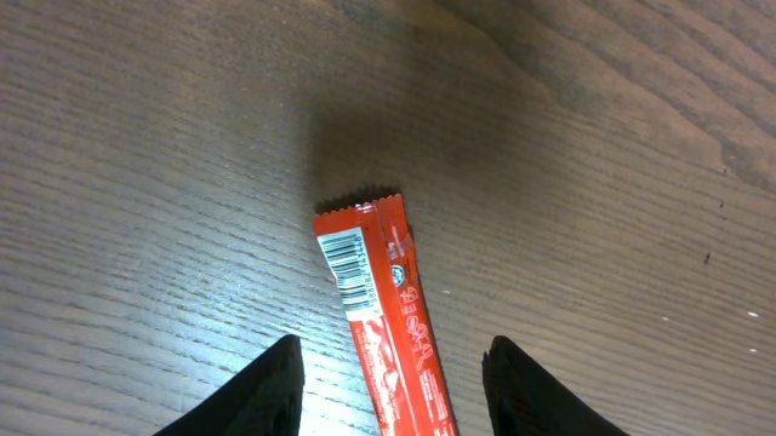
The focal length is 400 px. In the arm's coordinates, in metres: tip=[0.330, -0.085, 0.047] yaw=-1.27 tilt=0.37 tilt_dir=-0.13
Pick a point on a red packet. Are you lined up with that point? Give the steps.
Red packet: at (361, 231)
Where the gripper would land: (366, 294)
Offset right in the picture ≈ -0.002 m
Offset up in the picture ≈ 0.023 m
Picture right, in the arm's axes = (cos(yaw), sin(yaw)) = (cos(-1.27), sin(-1.27)) = (0.296, -0.955)
Picture up, in the arm's axes = (-sin(yaw), cos(yaw)) = (0.955, 0.296)
Move = offset right × picture right + offset up × picture up = -0.002 × (0.296, -0.955) + 0.023 × (0.955, 0.296) = (0.021, 0.009) m
Goal = tip + move = (0.330, -0.085) + (0.021, 0.009) = (0.351, -0.076) m
Length of the move = √(0.021² + 0.009²) = 0.023 m
Lined up (within 0.02 m)? 0.023 ≥ 0.02, so no
